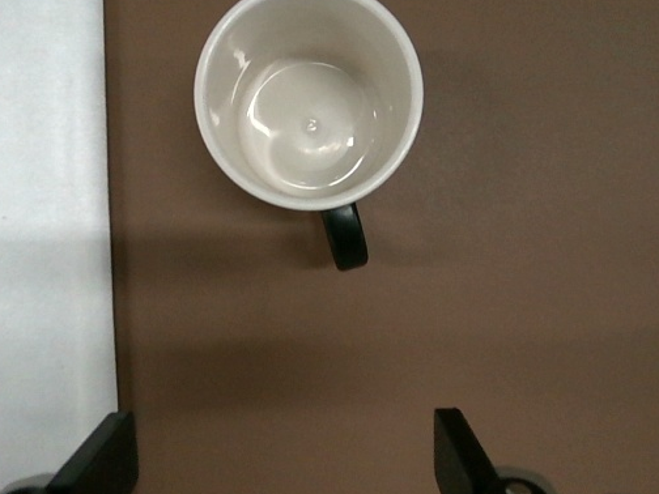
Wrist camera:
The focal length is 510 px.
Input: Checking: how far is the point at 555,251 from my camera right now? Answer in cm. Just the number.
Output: 30.3
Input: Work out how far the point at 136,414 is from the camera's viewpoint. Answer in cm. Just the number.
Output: 30.6
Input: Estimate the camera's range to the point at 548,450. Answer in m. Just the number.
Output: 0.313
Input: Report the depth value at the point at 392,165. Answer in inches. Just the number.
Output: 8.4
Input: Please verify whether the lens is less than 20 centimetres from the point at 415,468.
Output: no
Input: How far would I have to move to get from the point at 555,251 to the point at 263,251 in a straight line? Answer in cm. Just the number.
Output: 17.3
